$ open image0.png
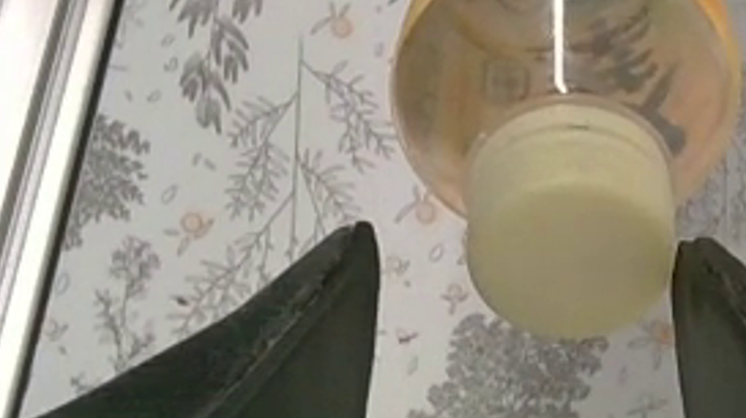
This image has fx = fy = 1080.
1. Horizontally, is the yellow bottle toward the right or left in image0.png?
right
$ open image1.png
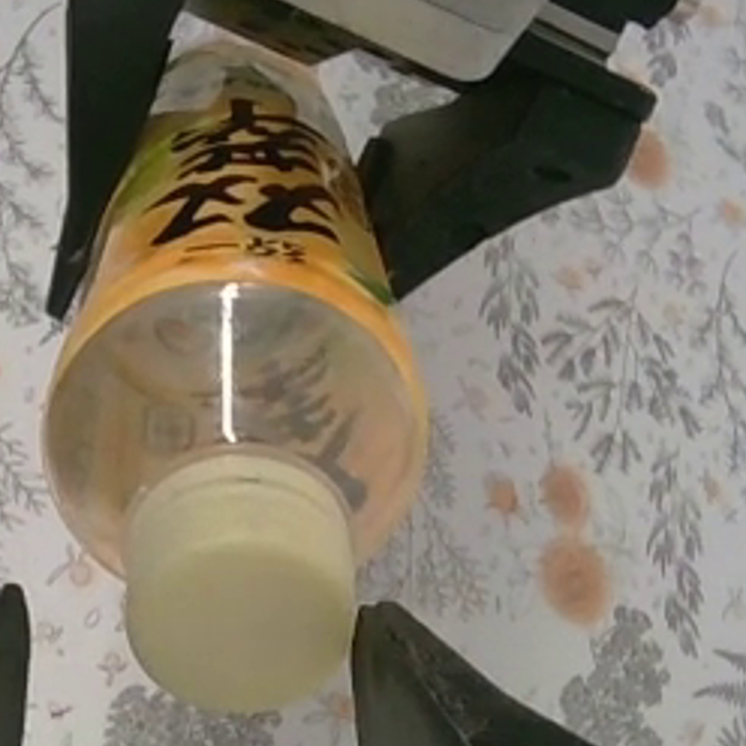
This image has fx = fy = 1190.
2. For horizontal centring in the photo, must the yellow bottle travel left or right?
right
